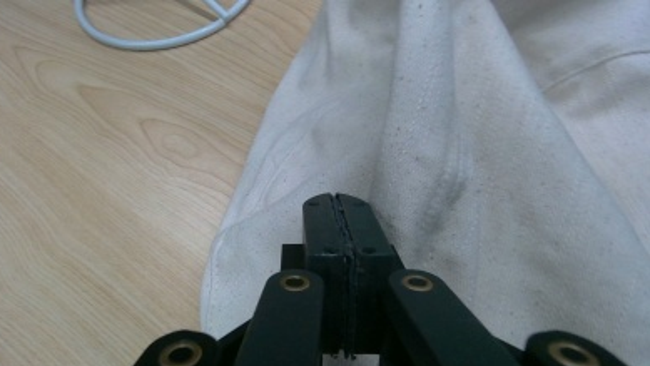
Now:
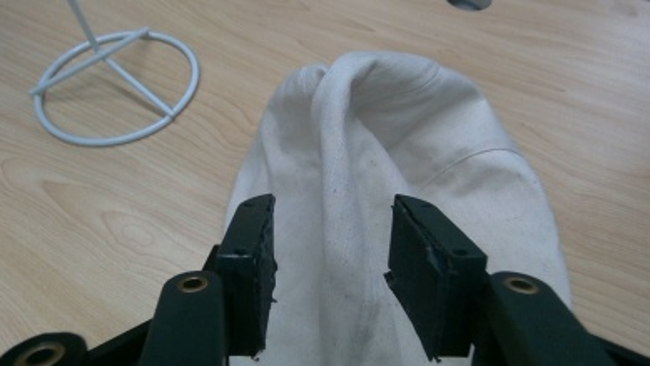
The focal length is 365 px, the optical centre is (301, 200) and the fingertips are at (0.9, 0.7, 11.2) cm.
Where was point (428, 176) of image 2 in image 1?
[541, 84]
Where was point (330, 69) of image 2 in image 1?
out of view
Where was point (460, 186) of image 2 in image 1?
[585, 102]
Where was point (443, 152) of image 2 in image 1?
[570, 51]
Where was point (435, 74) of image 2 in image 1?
out of view
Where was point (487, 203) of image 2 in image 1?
[625, 128]
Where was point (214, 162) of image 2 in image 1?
[272, 70]
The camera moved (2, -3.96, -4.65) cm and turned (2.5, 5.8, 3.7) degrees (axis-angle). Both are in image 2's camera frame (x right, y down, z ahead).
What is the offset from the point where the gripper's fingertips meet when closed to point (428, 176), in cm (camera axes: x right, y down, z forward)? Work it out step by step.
Same point in image 1: (541, 84)
Lens distortion: small
Corrected for the turn = (541, 84) rotated by (-2.5, -5.8, -3.7) degrees = (482, 94)
Parallax in y = 94 - 176 = -82 px
Pixels from centre = 94 - 200 = -106 px
Depth = (focal length × move down - pixels from centre × move ahead) / parallax = (365 × (-3.96) - (-106) × (-4.65)) / (-82) = (-1445.4 - 492.9) / (-82) = -1938.3 / (-82) = 23.6 cm
Right of the camera = (x - centre x) × depth / focal length = (428 - 301) × 23.6 / 365 = 8.2 cm
Down from the camera = (y - centre y) × depth / focal length = (176 - 200) × 23.6 / 365 = -1.6 cm
From the fingertips = (right, down, depth) - fingertips = (8.2, -1.6, 23.6) - (0.9, 0.7, 11.2) = (7.3, -2.3, 12.4) cm
Would closing now pinch that exact spot? no
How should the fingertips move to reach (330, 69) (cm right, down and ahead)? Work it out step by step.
Same point in image 1: out of view, so can't triangulate
Estimated depth ≈ 16.3 cm
Right of the camera = (x - centre x) × depth / focal length = (330 - 301) × 16.3 / 365 = 1.3 cm
Down from the camera = (y - centre y) × depth / focal length = (69 - 200) × 16.3 / 365 = -5.9 cm
From the fingertips = (right, down, depth) - fingertips = (1.3, -5.9, 16.3) - (0.9, 0.7, 11.2) = (0.4, -6.6, 5.1) cm
Would closing now pinch that exact spot? no
